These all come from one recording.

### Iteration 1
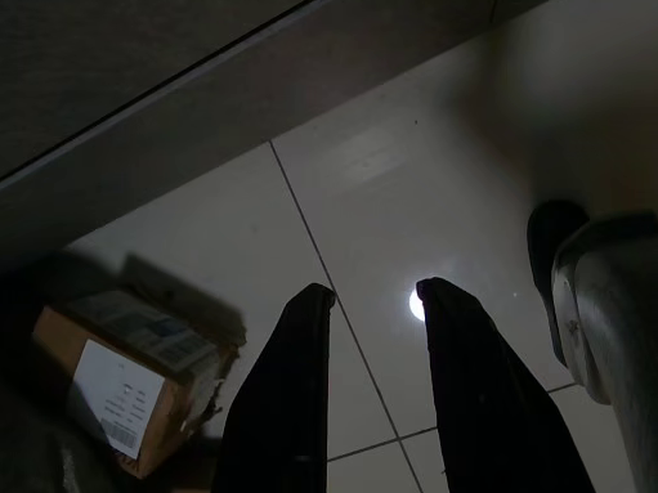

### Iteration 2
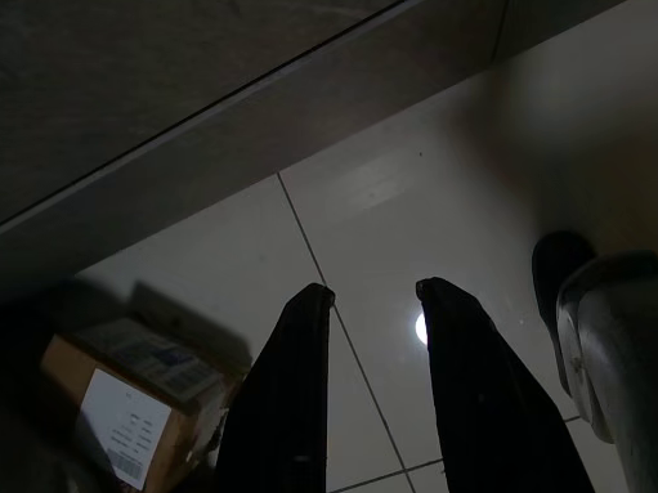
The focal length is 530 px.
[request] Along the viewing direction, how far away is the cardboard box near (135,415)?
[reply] 57.8 cm
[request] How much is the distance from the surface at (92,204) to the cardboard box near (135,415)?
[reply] 26.5 cm
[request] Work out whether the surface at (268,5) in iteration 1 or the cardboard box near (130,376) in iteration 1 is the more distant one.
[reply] the cardboard box near (130,376) in iteration 1
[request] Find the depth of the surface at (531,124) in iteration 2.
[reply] 62.5 cm
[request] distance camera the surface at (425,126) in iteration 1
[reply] 64.8 cm
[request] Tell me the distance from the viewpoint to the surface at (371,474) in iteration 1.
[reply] 71.3 cm
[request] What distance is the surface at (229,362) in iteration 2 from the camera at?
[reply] 74.2 cm
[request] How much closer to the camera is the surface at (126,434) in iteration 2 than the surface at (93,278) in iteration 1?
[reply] 21.0 cm
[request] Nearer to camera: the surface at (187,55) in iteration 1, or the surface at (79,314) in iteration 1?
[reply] the surface at (187,55) in iteration 1
